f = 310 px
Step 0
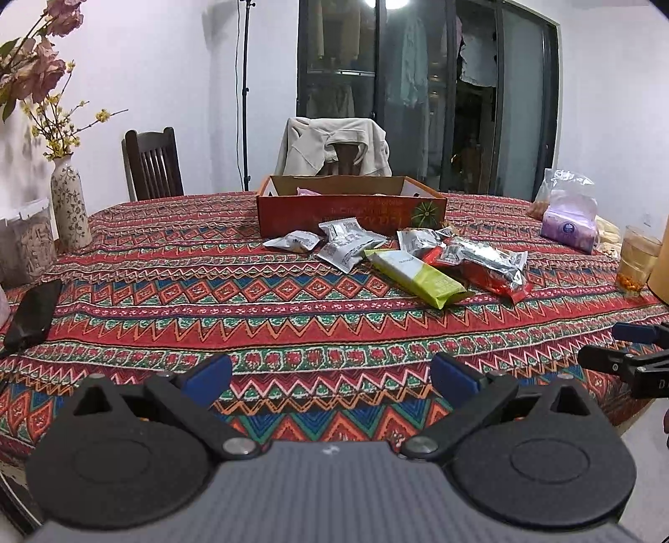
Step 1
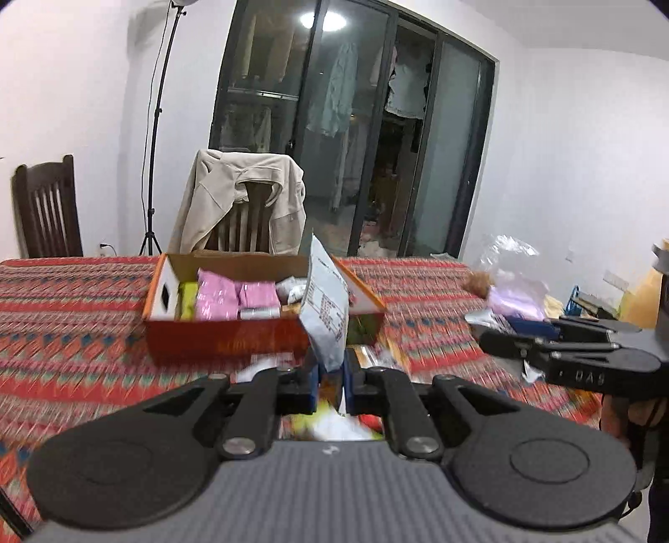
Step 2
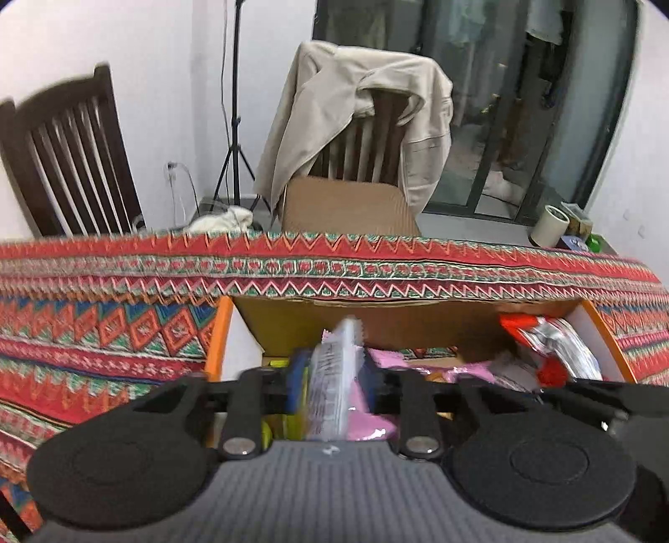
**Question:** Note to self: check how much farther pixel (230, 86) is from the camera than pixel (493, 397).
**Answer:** 1.10 m

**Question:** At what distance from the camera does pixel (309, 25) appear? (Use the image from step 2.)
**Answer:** 1.11 m

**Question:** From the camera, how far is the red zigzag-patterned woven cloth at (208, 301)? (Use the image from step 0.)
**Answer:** 0.33 m

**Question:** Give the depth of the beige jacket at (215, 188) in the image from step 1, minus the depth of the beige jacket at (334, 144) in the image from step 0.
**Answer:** -0.20 m

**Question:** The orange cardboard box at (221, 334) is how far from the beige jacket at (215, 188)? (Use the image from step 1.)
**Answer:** 1.02 m

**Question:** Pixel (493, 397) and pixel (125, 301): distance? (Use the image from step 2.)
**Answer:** 0.31 m

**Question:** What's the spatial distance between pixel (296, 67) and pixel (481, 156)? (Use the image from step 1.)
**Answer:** 1.82 m

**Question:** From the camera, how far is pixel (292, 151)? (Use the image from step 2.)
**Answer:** 0.87 m

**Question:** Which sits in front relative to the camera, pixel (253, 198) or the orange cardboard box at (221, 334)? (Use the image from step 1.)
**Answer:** the orange cardboard box at (221, 334)

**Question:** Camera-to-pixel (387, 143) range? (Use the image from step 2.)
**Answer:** 0.92 m

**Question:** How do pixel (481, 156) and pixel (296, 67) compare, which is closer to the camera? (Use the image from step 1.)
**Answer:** pixel (296, 67)

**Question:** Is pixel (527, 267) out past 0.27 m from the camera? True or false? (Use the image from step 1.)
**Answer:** true

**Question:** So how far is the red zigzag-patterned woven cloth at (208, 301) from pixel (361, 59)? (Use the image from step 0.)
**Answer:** 2.24 m

